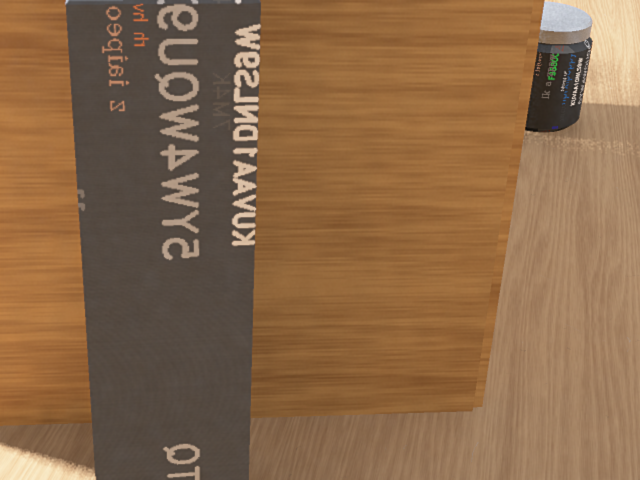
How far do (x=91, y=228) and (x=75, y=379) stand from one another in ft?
0.994

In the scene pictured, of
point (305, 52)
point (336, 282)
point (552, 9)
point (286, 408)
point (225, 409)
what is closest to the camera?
point (225, 409)

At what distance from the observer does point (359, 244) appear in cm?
60.3

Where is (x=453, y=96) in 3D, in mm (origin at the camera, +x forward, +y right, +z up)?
(566, 65, 70)

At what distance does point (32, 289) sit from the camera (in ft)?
1.954

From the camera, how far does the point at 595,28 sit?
124.5 cm

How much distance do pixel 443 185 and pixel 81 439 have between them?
23.9cm

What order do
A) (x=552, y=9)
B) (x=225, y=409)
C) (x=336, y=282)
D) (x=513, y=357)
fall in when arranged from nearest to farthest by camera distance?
(x=225, y=409) < (x=336, y=282) < (x=513, y=357) < (x=552, y=9)

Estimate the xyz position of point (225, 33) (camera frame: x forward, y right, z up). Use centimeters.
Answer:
(31.8, -2.6, 5.7)

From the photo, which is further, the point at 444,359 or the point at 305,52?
the point at 444,359

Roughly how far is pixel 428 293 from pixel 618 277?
23.5 centimetres

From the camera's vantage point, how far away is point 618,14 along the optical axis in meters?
1.288

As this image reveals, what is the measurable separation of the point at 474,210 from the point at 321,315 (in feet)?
0.327

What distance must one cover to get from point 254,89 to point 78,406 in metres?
0.355

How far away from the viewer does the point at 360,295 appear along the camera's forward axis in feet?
2.033

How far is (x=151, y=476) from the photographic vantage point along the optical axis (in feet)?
1.293

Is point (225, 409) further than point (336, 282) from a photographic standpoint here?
No

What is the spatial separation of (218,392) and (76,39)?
12.9 cm

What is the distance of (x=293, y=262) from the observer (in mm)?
605

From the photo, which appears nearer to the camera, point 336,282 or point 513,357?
point 336,282

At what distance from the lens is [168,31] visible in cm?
31.5

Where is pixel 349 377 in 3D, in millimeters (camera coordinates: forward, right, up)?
(647, 16, -77)

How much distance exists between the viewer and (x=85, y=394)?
0.633 metres
